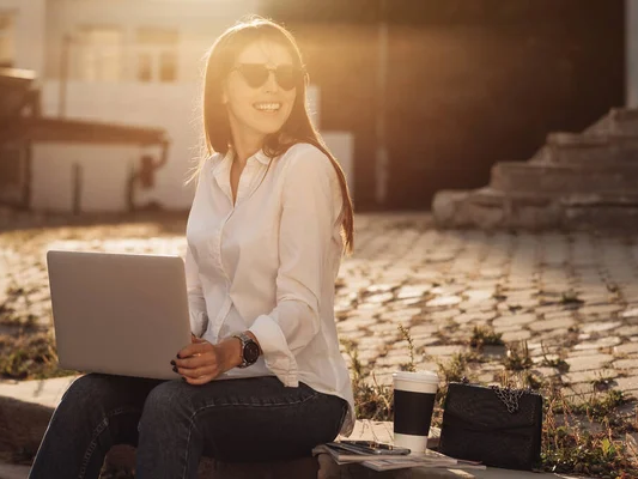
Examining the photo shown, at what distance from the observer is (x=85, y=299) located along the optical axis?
17.1 ft

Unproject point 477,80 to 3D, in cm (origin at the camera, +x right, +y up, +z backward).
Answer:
(284, 285, -3242)

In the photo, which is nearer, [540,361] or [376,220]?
[540,361]

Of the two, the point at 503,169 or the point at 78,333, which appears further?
the point at 503,169

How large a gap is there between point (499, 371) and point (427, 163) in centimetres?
2622

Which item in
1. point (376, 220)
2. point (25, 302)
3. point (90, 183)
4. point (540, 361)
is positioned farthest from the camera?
point (90, 183)

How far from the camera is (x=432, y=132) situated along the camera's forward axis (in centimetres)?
3354

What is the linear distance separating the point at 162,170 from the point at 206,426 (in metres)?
33.4

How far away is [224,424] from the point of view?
16.2 ft

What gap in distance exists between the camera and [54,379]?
804cm

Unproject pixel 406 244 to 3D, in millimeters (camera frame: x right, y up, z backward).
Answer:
(832, -51, -17190)

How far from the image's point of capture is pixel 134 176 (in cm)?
3731

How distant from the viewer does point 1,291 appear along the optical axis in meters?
13.4

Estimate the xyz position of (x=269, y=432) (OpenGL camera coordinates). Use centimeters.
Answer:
(-14, -54, -505)

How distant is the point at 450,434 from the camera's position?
566cm

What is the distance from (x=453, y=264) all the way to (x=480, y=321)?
440cm

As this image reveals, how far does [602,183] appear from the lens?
726 inches

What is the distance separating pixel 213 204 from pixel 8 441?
2.26 metres

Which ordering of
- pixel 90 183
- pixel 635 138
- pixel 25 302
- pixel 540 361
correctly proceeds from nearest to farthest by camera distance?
pixel 540 361, pixel 25 302, pixel 635 138, pixel 90 183

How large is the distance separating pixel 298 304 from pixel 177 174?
33.0 metres

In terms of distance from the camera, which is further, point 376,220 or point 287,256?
point 376,220

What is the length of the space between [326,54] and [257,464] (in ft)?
103

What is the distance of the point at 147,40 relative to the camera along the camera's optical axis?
4019 cm
